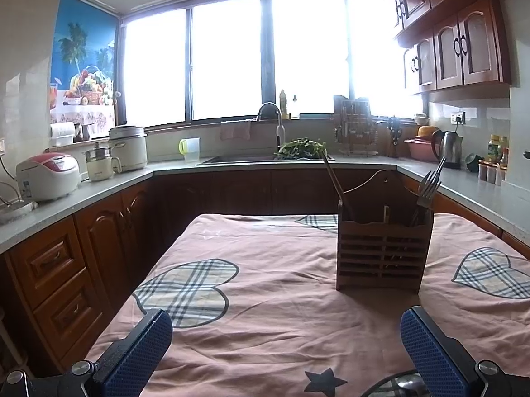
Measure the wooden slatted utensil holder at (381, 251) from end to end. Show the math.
True size: about 18.9 cm
Edges: (383, 288), (387, 170)
Size in the image = sqrt((387 - 383)^2 + (288 - 170)^2) = 118 px
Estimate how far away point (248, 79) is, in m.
2.01
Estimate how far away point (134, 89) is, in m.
2.03
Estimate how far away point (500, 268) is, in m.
0.43
